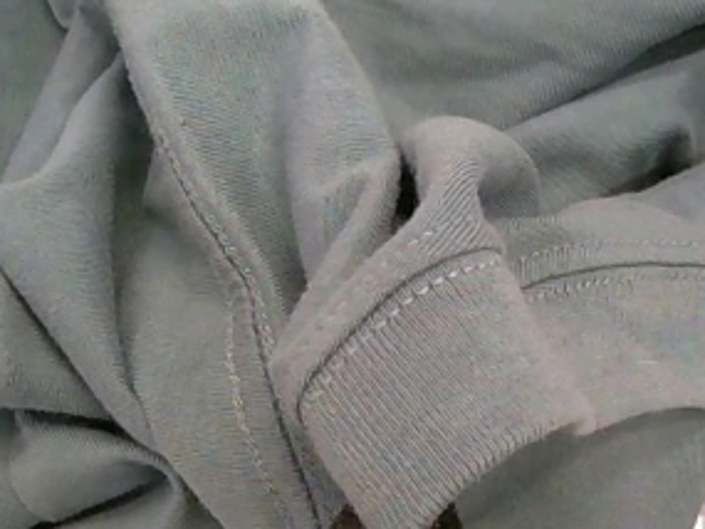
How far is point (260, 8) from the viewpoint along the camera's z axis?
0.19m

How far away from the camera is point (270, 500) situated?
0.17 meters

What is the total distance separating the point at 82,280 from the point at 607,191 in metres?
0.14

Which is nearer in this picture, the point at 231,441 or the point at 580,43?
the point at 231,441

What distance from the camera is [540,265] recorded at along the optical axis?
161mm

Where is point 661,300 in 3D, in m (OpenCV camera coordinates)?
(0.053, 0.006, 0.165)

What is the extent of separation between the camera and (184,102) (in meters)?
0.18

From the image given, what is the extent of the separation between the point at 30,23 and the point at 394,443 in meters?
0.18

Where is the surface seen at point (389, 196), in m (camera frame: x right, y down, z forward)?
(0.006, -0.011, 0.161)

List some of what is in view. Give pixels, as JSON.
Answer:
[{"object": "teal t-shirt", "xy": [164, 176]}]

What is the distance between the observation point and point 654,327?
0.530ft

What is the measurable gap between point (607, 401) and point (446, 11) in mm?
131

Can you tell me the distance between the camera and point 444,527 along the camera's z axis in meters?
0.12

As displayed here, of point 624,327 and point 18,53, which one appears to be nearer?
point 624,327

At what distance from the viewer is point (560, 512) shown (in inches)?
5.75

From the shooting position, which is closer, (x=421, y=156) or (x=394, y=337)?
(x=394, y=337)

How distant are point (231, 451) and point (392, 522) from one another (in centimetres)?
6.6

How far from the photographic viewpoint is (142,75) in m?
0.18
